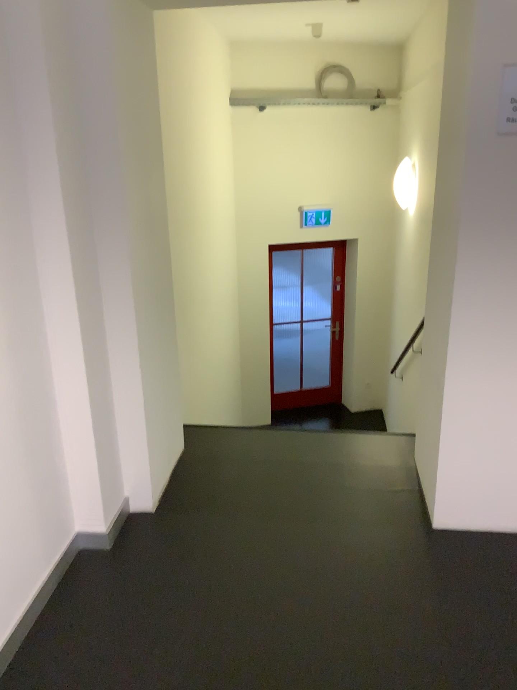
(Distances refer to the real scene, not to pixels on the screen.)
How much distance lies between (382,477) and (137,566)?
1.24m

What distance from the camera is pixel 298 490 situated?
8.93ft

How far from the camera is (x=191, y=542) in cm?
238

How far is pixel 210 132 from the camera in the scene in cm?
405

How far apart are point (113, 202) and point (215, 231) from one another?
1.96 metres

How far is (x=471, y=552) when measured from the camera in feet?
7.51

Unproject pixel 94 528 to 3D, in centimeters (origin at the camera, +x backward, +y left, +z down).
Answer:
(-232, 66, 77)

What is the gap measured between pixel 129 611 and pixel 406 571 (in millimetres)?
1043

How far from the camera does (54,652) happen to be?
6.09 feet

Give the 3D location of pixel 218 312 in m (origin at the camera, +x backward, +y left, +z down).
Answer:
(-4.20, 0.29, -0.18)

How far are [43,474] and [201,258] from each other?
234cm

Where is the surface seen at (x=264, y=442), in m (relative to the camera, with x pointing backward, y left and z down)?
(-3.22, -0.04, 0.59)

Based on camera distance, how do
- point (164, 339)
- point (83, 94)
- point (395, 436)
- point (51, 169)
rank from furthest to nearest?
point (395, 436) > point (164, 339) > point (83, 94) > point (51, 169)

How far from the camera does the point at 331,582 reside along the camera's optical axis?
2152 mm

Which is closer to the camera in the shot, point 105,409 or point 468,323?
point 468,323

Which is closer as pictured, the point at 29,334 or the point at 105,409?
the point at 29,334

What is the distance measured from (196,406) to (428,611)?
8.04 feet

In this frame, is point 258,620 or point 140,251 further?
point 140,251

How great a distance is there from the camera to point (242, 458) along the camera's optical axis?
3.03 meters

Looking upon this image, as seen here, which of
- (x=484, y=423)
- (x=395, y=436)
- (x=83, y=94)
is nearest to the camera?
(x=83, y=94)

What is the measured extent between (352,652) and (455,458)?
0.86 meters

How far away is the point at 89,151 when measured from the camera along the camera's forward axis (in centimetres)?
211

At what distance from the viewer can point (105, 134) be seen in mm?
2146
